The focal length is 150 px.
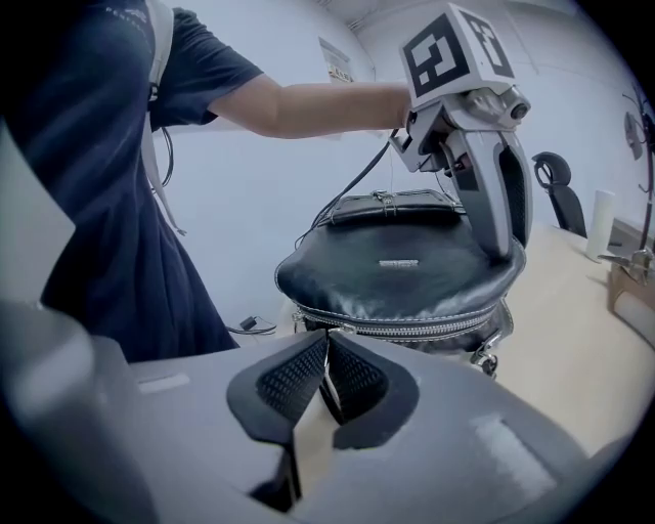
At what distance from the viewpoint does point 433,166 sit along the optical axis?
128mm

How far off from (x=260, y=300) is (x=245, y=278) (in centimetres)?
13.7

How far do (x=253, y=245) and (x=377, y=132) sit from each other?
1.471m

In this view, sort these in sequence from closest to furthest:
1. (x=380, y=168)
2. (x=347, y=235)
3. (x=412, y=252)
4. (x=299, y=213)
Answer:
(x=412, y=252) → (x=347, y=235) → (x=299, y=213) → (x=380, y=168)

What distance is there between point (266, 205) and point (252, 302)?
1.561 feet

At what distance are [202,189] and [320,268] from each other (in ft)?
2.169

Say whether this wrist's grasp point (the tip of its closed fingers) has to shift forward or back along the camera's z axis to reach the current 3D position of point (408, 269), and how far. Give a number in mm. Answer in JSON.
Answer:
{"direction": "forward", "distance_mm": 26}

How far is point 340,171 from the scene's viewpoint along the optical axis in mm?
1014

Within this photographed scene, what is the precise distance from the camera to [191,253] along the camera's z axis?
0.494 meters

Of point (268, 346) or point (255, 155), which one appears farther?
point (255, 155)

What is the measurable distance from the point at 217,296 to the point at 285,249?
39.5 cm

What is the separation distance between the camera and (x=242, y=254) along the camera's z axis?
25.22 inches

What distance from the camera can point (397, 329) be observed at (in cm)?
11.2

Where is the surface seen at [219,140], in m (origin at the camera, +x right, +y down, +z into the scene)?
(-0.470, -0.496, 0.480)

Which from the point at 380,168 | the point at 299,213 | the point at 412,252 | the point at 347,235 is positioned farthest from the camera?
the point at 380,168

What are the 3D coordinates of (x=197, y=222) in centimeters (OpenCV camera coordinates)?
(-52.5, -13.6, 49.3)

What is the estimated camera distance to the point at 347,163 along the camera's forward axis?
1.044 meters

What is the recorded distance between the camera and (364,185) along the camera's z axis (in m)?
1.190

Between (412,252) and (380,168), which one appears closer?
(412,252)

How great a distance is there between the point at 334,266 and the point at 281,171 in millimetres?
767

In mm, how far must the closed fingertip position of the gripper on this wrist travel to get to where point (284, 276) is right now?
65

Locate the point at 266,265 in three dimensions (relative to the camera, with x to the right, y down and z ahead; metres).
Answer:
(-0.312, 0.042, 0.729)

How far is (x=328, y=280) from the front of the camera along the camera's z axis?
5.34 inches

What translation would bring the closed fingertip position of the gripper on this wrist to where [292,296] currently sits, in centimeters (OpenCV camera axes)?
(-2.8, -1.7, 3.1)

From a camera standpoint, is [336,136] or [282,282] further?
[336,136]

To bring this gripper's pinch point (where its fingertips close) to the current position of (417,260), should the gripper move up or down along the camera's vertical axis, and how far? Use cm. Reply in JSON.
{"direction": "up", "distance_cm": 5.0}

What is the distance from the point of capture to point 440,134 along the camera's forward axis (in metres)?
0.088
